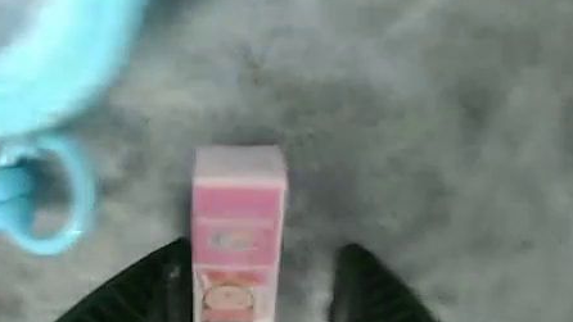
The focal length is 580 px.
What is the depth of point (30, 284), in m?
0.12
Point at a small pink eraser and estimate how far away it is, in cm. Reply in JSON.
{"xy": [235, 272], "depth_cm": 11.2}
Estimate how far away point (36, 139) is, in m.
0.11
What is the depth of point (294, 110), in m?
0.11
